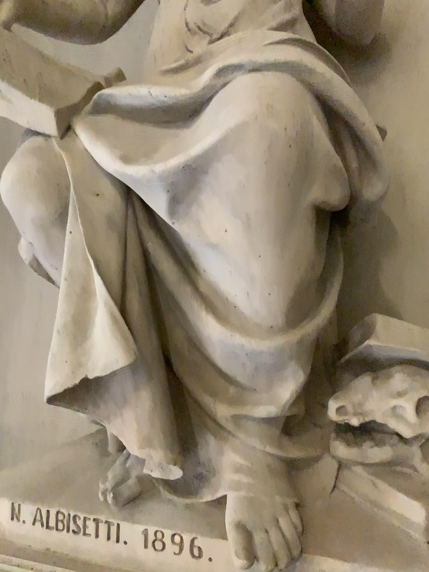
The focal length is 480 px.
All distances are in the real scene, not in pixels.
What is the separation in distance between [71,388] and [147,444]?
0.28 m

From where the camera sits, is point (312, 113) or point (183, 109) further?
point (183, 109)

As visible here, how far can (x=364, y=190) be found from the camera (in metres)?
1.31

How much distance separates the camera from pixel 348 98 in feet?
3.84

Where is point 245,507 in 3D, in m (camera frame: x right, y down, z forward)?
(0.08, 0.57, 1.21)

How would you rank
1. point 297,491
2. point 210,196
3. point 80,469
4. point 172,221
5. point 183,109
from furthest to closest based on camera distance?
1. point 80,469
2. point 297,491
3. point 183,109
4. point 172,221
5. point 210,196

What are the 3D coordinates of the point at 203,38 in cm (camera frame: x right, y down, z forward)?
(-4, -85, 164)

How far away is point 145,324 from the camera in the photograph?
1229 millimetres

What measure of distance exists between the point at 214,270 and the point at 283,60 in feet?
1.79

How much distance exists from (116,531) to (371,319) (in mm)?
941

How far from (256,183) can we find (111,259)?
1.38 ft

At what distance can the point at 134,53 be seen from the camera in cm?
209

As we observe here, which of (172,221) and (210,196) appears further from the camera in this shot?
(172,221)

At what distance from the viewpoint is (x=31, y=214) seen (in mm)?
1258

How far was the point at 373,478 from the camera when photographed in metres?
1.29

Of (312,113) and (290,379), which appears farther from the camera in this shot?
(290,379)

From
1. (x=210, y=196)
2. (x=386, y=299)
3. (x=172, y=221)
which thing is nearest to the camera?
(x=210, y=196)

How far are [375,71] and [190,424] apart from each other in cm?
175

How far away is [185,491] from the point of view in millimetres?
1386

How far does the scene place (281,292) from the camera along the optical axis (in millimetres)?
1143

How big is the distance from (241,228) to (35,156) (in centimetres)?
60

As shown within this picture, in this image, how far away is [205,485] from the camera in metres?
1.36

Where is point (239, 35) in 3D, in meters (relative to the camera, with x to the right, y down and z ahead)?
(0.08, -0.80, 1.54)
